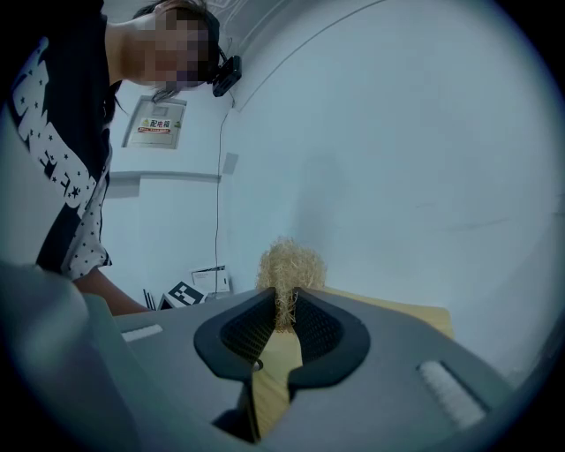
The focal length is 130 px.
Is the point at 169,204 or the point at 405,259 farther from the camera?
the point at 169,204

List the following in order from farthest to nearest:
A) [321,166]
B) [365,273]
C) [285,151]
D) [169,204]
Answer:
[169,204] > [285,151] > [321,166] > [365,273]

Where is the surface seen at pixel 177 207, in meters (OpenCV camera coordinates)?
(-0.846, -0.129, 0.864)

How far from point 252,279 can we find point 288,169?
784mm

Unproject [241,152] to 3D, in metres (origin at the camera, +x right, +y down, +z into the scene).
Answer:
(-0.362, -0.569, 0.961)

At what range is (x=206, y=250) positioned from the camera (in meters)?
1.002

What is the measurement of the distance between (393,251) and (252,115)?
1.189 metres

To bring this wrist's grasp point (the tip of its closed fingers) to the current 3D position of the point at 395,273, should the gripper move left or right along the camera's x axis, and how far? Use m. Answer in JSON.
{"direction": "right", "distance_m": 0.346}

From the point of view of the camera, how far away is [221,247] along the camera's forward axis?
108.3 cm

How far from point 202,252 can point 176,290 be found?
970 millimetres

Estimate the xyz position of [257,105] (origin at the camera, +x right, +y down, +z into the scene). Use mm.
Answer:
(-221, -885, 795)

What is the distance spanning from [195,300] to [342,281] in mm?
479

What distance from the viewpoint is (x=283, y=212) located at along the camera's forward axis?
67.3 cm

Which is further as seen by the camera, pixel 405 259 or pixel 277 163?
pixel 277 163

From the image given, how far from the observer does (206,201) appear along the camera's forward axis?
3.308 feet

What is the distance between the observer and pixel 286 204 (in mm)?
657

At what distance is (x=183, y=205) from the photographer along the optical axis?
35.06 inches

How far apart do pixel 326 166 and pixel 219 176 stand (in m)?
0.953

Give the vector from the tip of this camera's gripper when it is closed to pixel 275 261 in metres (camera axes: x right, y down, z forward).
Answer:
(-0.003, -0.017, 0.015)

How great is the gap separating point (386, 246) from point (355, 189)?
0.699 ft

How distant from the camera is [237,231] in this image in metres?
1.022

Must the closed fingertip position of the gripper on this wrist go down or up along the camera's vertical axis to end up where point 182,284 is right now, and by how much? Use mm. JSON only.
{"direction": "down", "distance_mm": 56}

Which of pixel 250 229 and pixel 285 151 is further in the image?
pixel 250 229

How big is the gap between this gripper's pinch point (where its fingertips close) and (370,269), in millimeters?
421

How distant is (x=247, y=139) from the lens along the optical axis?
0.892 m

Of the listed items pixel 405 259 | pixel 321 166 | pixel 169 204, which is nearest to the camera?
pixel 405 259

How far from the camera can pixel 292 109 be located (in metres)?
0.573
